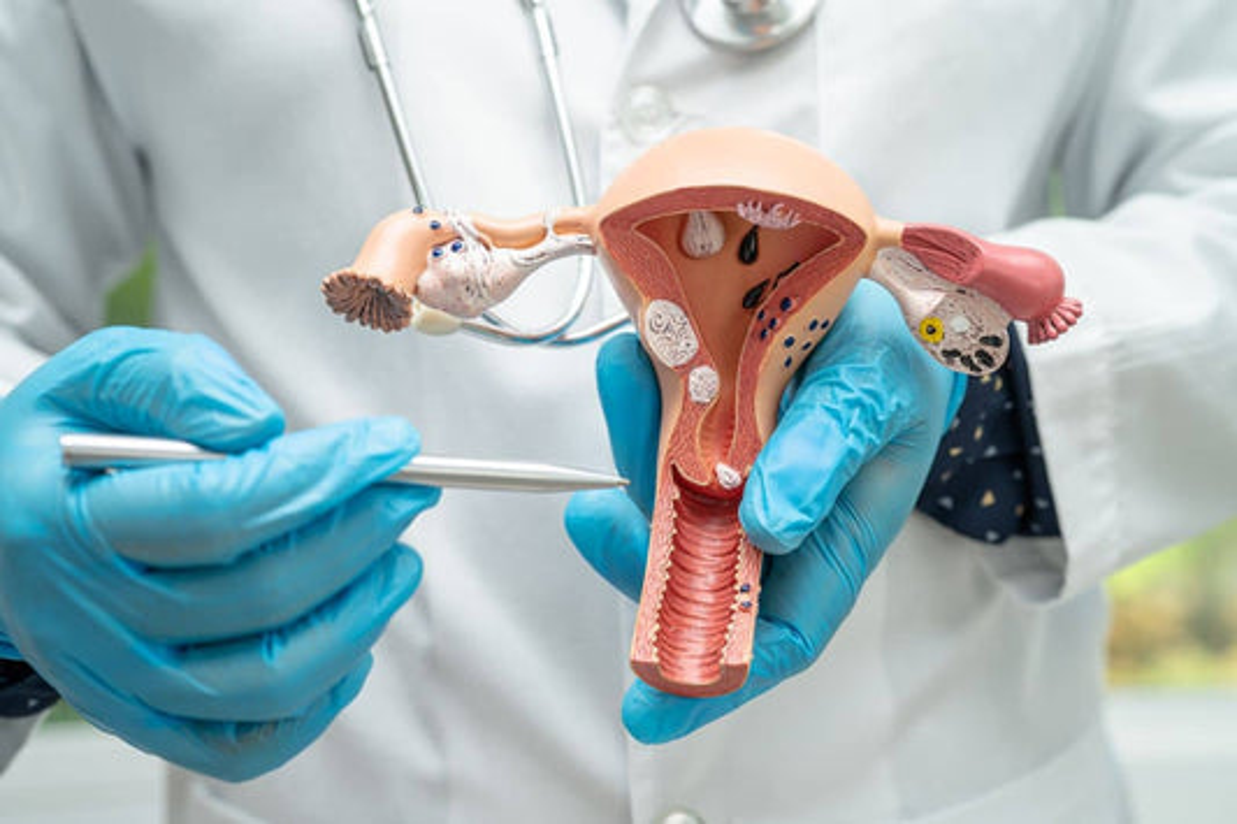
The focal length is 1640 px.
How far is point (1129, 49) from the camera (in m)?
0.524
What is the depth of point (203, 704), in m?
0.412
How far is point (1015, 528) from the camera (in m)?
0.501
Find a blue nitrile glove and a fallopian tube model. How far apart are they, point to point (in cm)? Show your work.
Blue nitrile glove: pixel (785, 495), depth ≈ 40.2 cm
Fallopian tube model: pixel (713, 330), depth ≈ 43.3 cm
Gap in the image plane ≈ 4.5 cm
Depth gap = 43.3 - 40.2 = 3.1 cm
Total distance = √(gap in the image plane² + depth gap²) = √(4.5² + 3.1²) = 5.5 cm
